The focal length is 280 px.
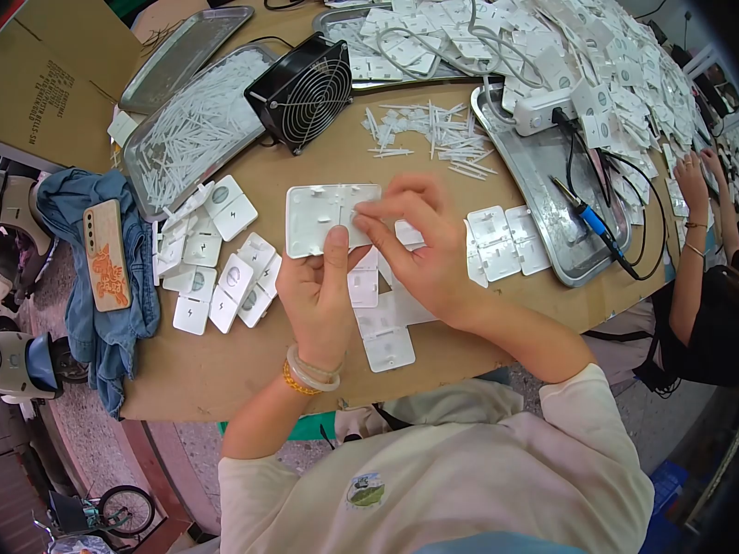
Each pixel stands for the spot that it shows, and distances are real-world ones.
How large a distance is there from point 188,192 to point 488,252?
393 millimetres

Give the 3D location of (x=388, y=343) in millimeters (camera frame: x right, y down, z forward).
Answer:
(23, 76, 319)

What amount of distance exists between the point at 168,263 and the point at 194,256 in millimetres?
41

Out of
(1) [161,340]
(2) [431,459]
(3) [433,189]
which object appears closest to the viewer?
(3) [433,189]

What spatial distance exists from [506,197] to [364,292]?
0.730 ft

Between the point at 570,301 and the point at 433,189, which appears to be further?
the point at 570,301

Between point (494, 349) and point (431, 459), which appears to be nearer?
point (431, 459)

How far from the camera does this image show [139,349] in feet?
1.02

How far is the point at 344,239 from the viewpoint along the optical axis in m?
0.22

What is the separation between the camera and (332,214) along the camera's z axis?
0.21 m

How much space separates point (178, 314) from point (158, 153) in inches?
10.27

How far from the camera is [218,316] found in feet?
0.99

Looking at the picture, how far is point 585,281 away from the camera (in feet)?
1.01

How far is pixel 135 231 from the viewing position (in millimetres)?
289

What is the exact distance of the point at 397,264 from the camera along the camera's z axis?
0.739 ft

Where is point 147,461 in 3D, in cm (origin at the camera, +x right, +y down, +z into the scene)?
(-125.4, 107.9, 98.0)

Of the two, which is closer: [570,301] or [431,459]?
[431,459]

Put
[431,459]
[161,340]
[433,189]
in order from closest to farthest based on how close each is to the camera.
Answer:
[433,189]
[431,459]
[161,340]

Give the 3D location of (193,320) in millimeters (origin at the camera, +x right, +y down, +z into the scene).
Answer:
(-217, 55, 300)

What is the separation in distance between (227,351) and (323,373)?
6.62 inches

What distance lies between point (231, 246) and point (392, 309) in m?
0.21

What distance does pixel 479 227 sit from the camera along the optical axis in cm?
32.6

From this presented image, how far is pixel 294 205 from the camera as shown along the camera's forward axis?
0.19 meters
